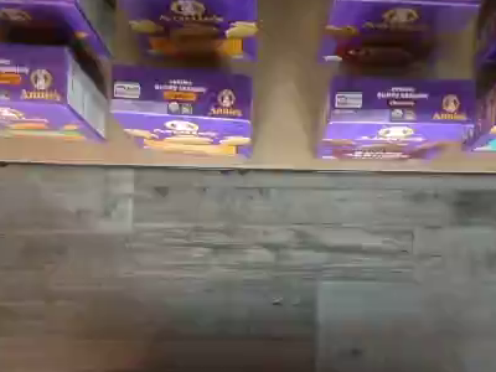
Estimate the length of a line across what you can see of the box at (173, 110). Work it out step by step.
True size ≈ 13.9 cm
Edge pixels: (112, 107), (251, 115)
Apparent size = √((251 − 112)² + (115 − 107)²) = 139 px
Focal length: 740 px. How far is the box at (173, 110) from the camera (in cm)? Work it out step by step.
Depth = focal length × true size / apparent size = 740 × 13.9 / 139 = 74.0 cm
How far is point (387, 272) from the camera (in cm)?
101.7
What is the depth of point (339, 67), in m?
0.94
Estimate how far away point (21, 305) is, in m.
1.04
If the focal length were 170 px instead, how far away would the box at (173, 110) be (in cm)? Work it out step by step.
Depth = focal length × true size / apparent size = 170 × 13.9 / 139 = 17.0 cm
